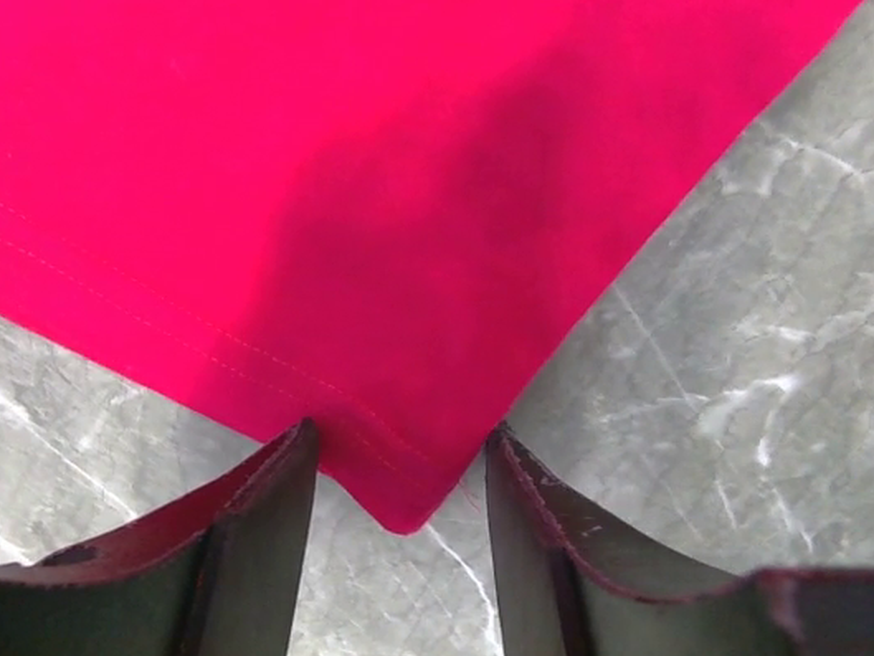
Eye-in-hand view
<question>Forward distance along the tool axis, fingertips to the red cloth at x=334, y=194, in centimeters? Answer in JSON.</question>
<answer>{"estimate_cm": 2.4}</answer>
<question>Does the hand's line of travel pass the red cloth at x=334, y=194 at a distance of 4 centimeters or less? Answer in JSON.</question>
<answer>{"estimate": false}</answer>
